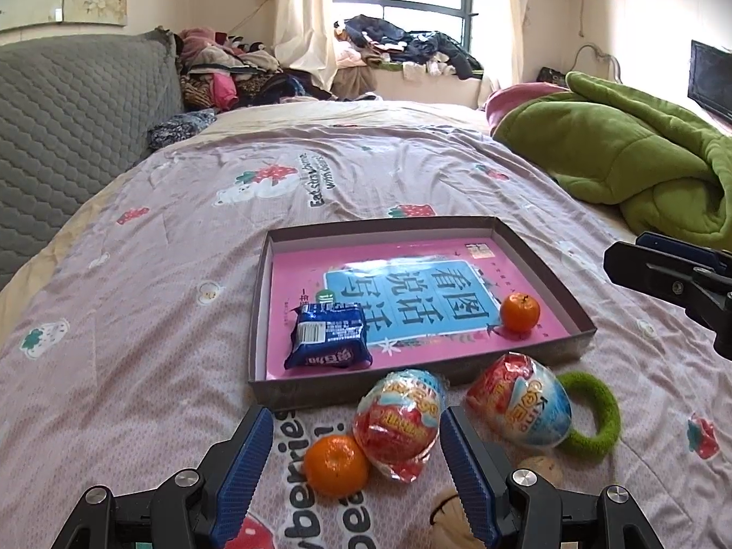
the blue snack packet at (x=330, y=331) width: 6.0cm
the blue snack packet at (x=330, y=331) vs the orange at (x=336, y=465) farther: the blue snack packet
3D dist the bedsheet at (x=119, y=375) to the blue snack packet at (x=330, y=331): 20.4cm
